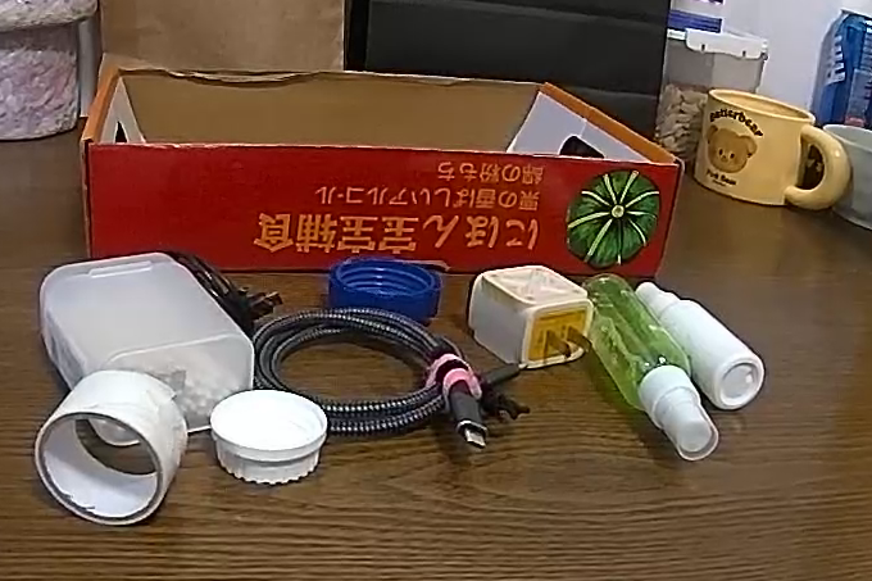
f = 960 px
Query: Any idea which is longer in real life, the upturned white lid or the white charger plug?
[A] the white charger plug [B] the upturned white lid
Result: A
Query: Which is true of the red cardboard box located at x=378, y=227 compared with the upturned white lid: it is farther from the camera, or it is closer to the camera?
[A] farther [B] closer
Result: A
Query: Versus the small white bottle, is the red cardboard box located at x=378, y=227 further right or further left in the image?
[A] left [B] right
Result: A
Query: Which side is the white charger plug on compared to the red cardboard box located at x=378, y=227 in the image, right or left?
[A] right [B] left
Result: A
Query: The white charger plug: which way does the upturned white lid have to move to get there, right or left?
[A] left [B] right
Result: B
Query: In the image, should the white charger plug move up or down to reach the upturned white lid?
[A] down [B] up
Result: A
